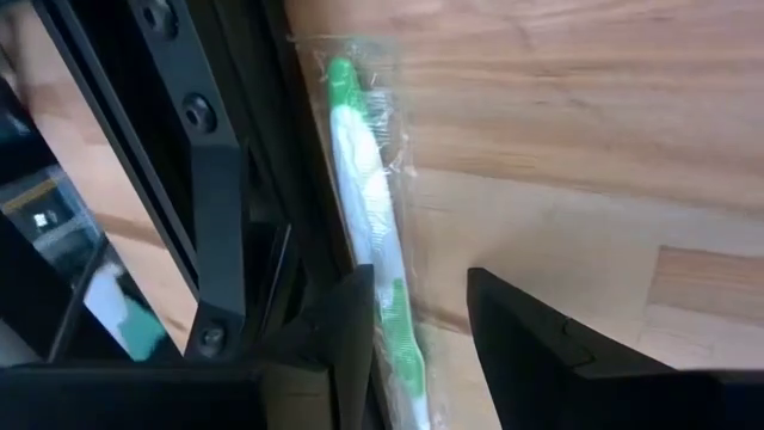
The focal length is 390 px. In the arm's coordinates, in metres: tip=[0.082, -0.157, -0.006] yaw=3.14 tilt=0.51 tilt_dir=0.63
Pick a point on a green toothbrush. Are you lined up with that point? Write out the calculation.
Green toothbrush: pixel (362, 179)
Where the gripper would land: (433, 260)
Error right in the picture ~ -0.021 m
Error up in the picture ~ 0.025 m
Picture right, in the arm's axes = (cos(yaw), sin(yaw)) = (cos(3.14), sin(3.14)) = (-1.000, 0.002)
Picture up, in the arm's axes = (-sin(yaw), cos(yaw)) = (-0.002, -1.000)
Move = error right * picture right + error up * picture up = -0.021 * (-1.000, 0.002) + 0.025 * (-0.002, -1.000) = (0.021, -0.025) m
Target = tip + move = (0.082, -0.157) + (0.021, -0.025) = (0.103, -0.182) m
Length of the move = sqrt(0.021**2 + (-0.025)**2) = 0.033 m
Lined up (within 0.02 m)? 0.033 >= 0.02, so no
